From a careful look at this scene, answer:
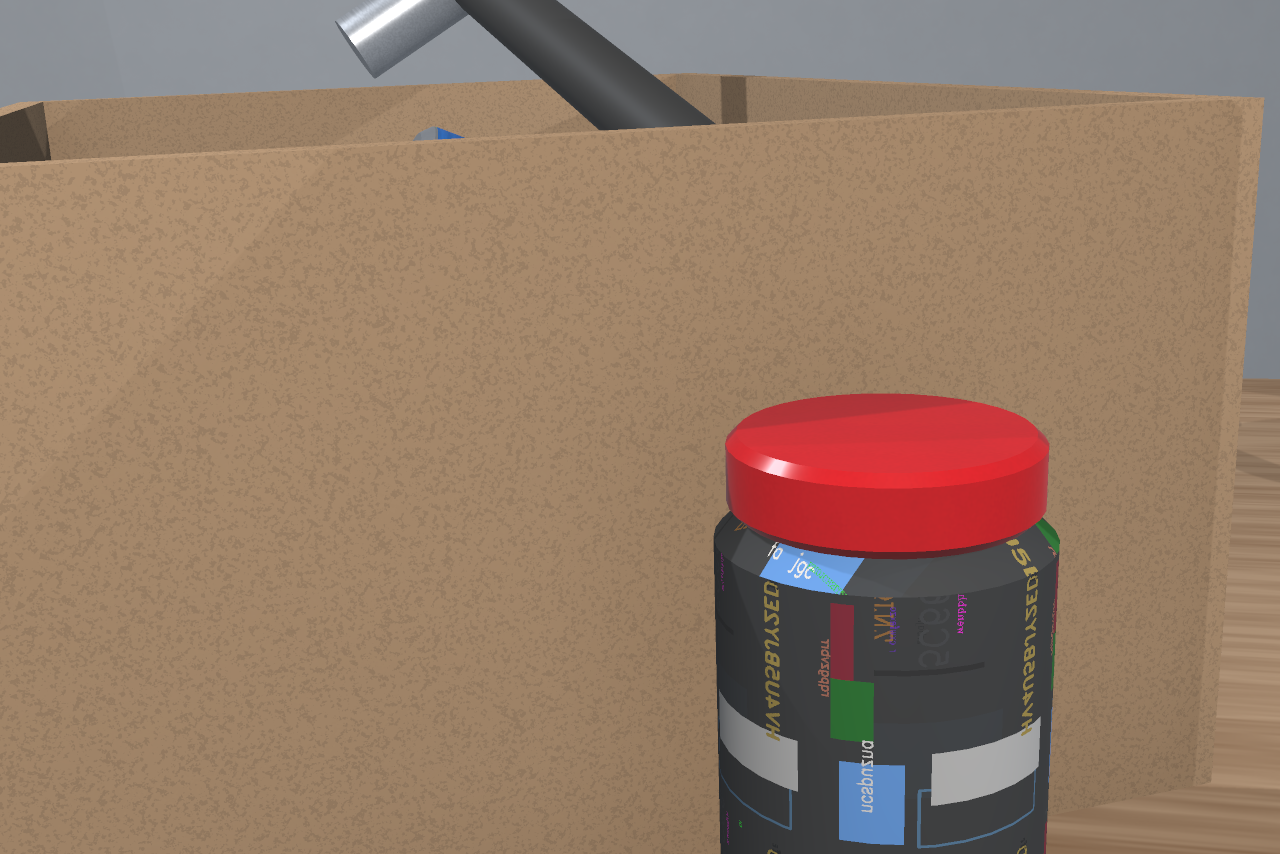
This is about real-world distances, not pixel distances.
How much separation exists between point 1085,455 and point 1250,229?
6.4 cm

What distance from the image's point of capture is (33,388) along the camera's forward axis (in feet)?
0.85

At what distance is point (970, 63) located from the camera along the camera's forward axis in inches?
113.64

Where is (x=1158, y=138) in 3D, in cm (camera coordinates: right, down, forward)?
(11.4, -6.3, 31.5)

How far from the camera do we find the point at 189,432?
27.0 centimetres

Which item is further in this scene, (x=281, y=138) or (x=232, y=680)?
(x=281, y=138)

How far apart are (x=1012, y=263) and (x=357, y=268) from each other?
0.14 m

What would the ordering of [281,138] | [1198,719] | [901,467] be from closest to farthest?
[901,467], [1198,719], [281,138]

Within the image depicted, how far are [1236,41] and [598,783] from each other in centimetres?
303.7

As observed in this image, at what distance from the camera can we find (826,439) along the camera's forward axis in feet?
0.84

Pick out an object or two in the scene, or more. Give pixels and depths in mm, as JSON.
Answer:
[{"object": "jar", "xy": [885, 629], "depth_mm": 237}]

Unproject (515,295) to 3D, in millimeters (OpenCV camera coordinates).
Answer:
(-24, -26, 282)

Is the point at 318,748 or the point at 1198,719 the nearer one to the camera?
the point at 318,748

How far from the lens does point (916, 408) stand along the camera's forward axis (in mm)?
274

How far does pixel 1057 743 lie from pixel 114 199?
0.805 feet

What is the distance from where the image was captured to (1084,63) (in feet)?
9.57

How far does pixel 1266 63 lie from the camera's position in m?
2.97

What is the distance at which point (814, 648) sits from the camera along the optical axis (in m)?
0.24
